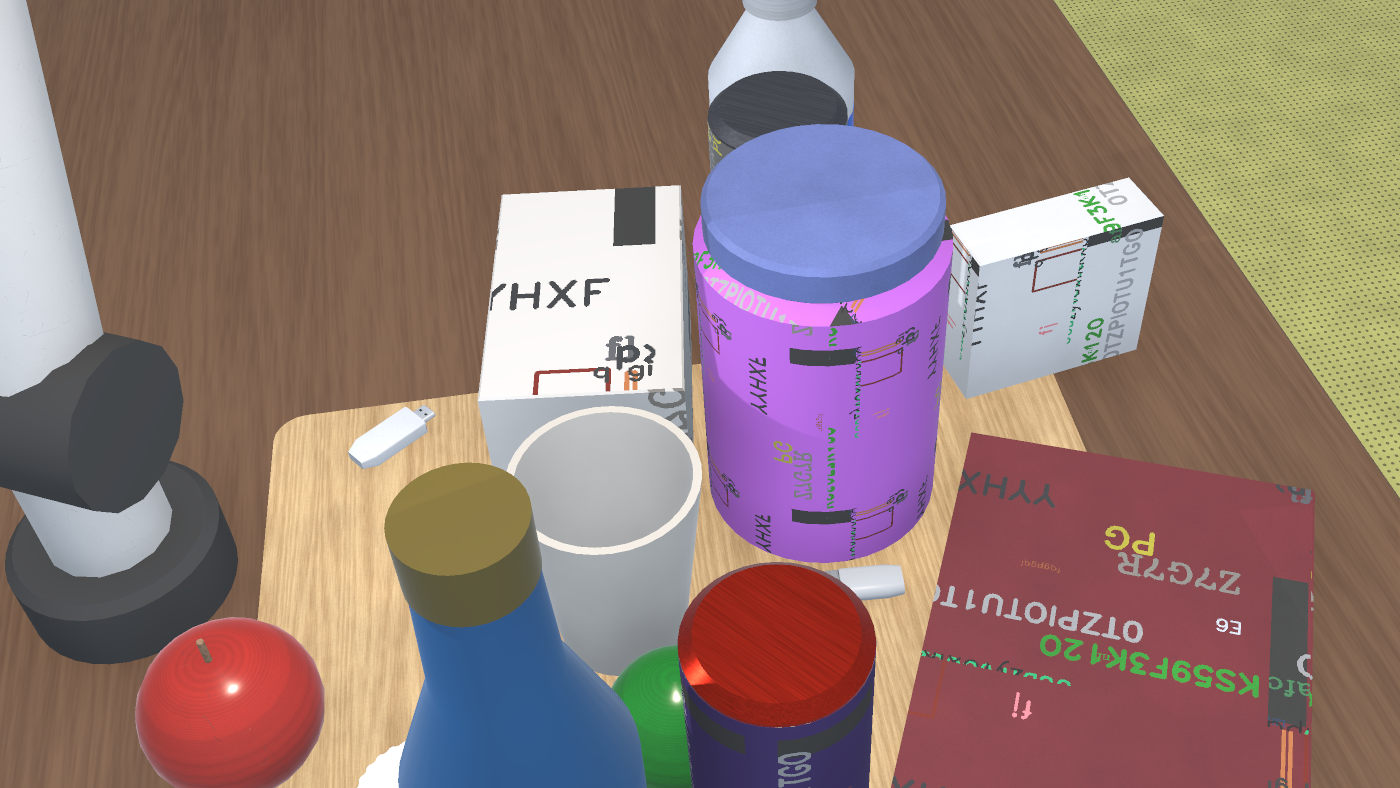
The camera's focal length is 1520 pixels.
i need the depth for the plug near <390, 437> Answer: 25.2 inches
What is the distance between the camera and the spot at <950, 213>? Answer: 29.0 inches
What's the distance from my viewpoint to the spot at <1369, 239>? Answer: 80.4 inches
Using depth, how far is the jar near <822, 338> from the spot at <389, 365>? Answer: 10.1 inches
Depth estimate for the jar near <822, 338>, please. Answer: 19.6 inches
Work out how far the box near <586, 311> is from the camera's viewpoint. Answer: 23.1 inches
distance camera the spot at <1390, 468> Answer: 69.2 inches
Give me the direct distance from the plug near <390, 437> to the box near <586, 311>. Answer: 4.5 inches
